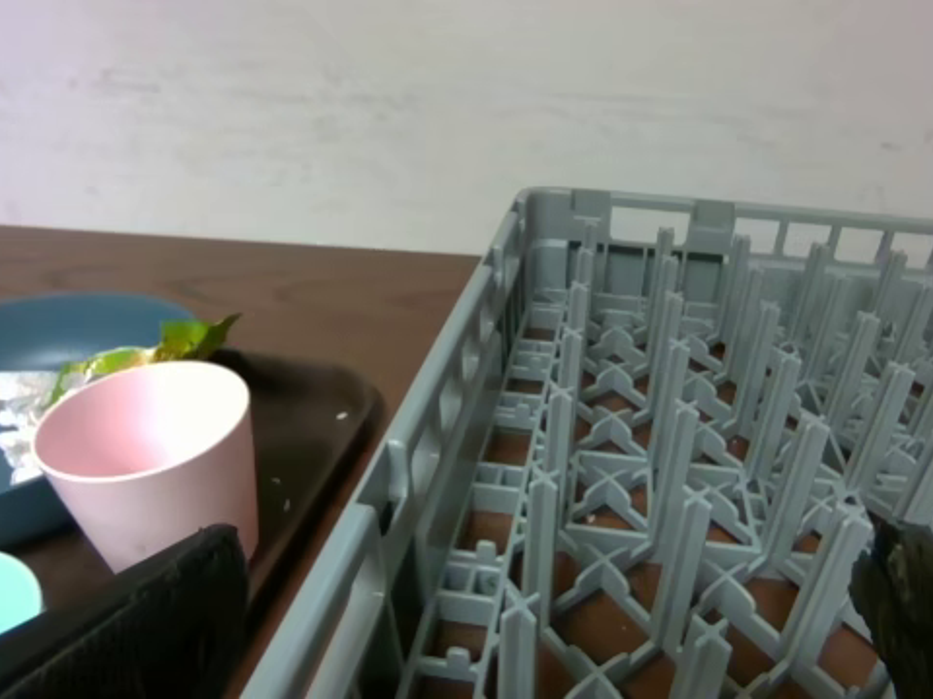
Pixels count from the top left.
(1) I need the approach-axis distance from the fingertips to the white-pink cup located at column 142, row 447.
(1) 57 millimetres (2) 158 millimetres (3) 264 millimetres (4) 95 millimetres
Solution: 2
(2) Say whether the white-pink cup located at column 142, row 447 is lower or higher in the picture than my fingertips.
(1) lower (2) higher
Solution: 2
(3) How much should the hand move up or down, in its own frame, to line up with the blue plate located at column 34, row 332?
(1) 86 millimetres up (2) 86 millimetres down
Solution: 2
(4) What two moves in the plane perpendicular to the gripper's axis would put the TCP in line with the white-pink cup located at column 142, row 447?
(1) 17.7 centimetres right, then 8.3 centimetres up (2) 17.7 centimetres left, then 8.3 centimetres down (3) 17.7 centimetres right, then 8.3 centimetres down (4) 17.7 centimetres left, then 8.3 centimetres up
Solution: 2
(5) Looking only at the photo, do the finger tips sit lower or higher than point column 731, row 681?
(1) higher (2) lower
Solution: 1
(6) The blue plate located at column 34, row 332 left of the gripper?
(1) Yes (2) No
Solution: 1
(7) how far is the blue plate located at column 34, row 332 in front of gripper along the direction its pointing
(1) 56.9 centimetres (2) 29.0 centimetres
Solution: 2
